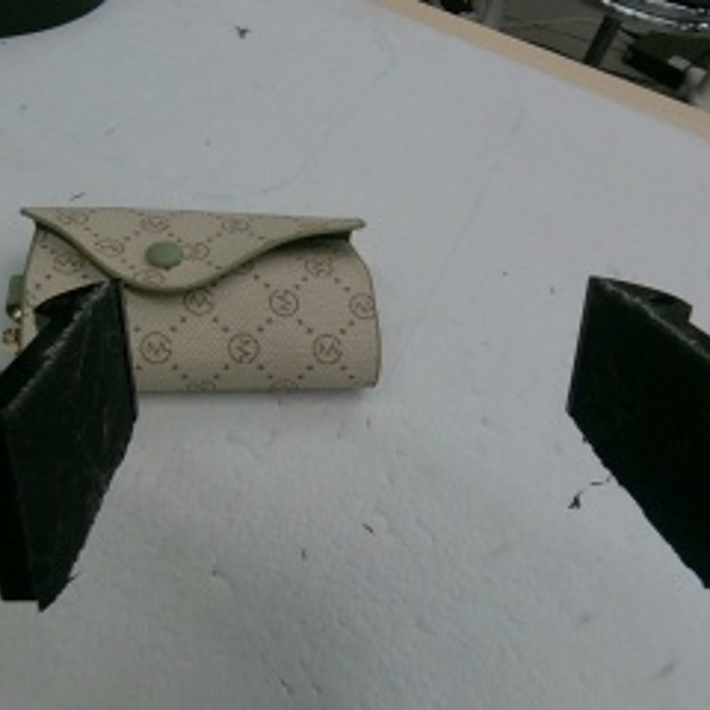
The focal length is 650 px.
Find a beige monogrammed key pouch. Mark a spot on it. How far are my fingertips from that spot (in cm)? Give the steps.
Where the fingertips would meet: pixel (351, 392), depth: about 11.2 cm
Beige monogrammed key pouch: pixel (247, 285), depth: about 18.6 cm
Forward = object depth - fingertip depth = 18.6 - 11.2 = 7.4 cm
Right of the fingertips: about -2.4 cm
Down from the fingertips: about -2.6 cm
Distance = sqrt(forward^2 + right^2 + down^2) = sqrt(7.4^2 + (-2.4)^2 + (-2.6)^2) = 8.2 cm
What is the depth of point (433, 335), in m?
0.220
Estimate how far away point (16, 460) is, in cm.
7.2
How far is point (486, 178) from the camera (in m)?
0.280
